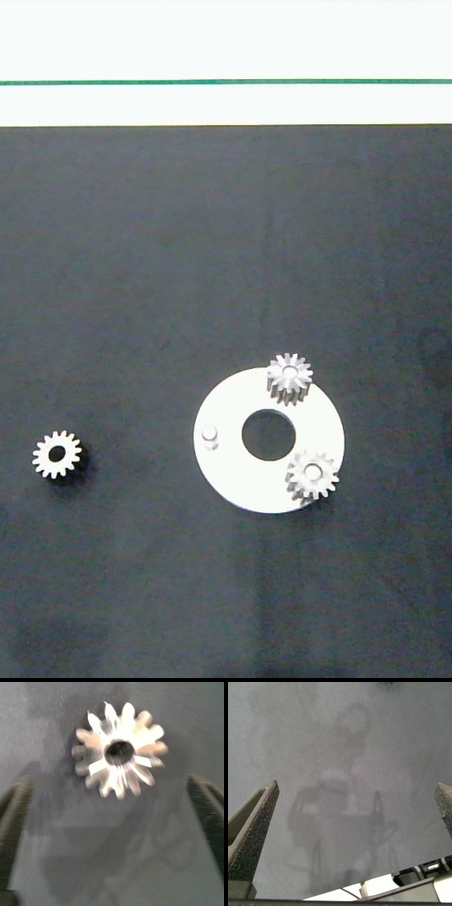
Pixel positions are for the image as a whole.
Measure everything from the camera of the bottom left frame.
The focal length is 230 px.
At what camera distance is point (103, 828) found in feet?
0.564

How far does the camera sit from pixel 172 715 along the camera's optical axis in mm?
143

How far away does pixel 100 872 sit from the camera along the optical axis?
0.190 metres

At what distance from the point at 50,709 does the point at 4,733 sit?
0.109 feet

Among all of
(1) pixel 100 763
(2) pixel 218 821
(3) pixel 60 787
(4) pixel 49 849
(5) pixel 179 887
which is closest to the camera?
(2) pixel 218 821

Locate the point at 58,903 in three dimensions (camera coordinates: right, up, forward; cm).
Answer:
(-4.8, -9.9, 20.0)

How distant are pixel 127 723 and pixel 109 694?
1.33 inches

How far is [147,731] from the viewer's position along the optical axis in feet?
0.376

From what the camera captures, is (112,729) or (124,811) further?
(124,811)

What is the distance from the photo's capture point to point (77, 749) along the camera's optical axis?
0.121 meters

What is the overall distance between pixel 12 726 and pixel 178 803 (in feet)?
0.410

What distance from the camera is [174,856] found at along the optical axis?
7.47 inches

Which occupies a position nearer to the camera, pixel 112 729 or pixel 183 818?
pixel 112 729

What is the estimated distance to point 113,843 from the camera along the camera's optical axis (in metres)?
0.178

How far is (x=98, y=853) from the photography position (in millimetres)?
181

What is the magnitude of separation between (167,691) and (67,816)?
10.5 cm

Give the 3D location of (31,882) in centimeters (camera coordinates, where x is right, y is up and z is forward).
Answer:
(-6.9, -7.6, 18.7)

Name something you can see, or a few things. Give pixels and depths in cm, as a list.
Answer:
- star-toothed silver larger gear (120,749): 12.6 cm
